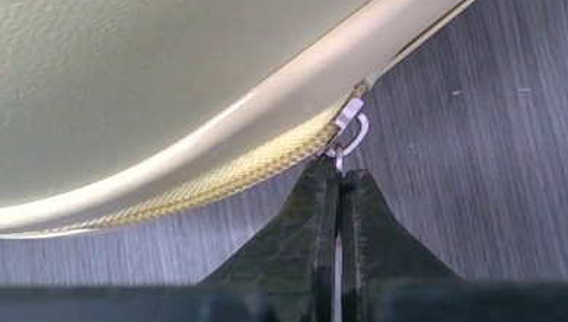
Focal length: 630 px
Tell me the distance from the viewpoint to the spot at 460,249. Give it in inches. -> 9.3 in
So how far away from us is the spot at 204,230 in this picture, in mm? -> 250 mm
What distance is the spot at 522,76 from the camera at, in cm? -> 24.0 cm
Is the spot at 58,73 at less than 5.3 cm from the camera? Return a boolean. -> false
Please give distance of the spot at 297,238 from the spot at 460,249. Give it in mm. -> 153 mm
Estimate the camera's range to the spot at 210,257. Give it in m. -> 0.249 m
